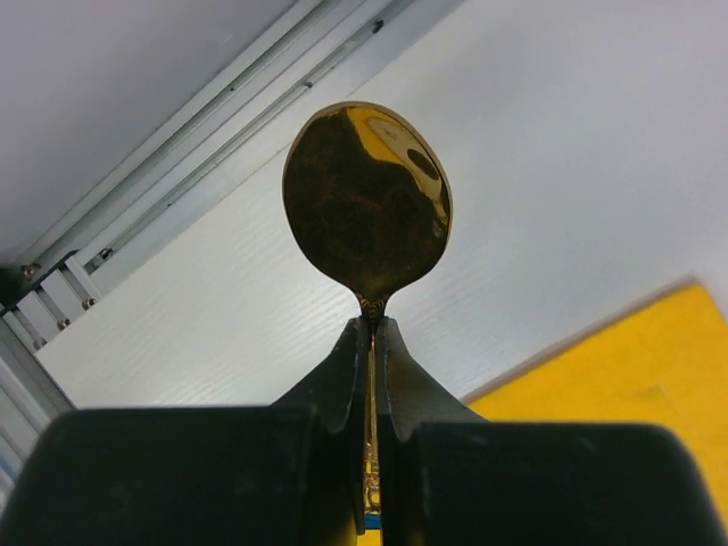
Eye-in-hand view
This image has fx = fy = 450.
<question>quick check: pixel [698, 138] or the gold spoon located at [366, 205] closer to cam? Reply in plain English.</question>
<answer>The gold spoon located at [366, 205] is nearer.</answer>
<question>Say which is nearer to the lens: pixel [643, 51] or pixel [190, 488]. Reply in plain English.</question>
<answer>Pixel [190, 488].</answer>
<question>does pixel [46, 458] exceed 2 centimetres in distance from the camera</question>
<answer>yes</answer>
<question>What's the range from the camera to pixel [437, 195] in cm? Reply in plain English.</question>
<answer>Around 12.5 centimetres.</answer>
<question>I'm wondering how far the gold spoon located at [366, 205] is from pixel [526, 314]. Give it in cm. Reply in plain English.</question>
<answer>Straight line: 16.9 centimetres.</answer>
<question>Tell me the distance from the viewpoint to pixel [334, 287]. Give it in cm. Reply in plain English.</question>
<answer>Approximately 27.6 centimetres.</answer>
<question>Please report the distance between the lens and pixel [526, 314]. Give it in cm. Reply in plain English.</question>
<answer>Its depth is about 26.0 centimetres.</answer>
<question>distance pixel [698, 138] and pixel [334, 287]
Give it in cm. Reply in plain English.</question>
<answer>~21.3 centimetres</answer>
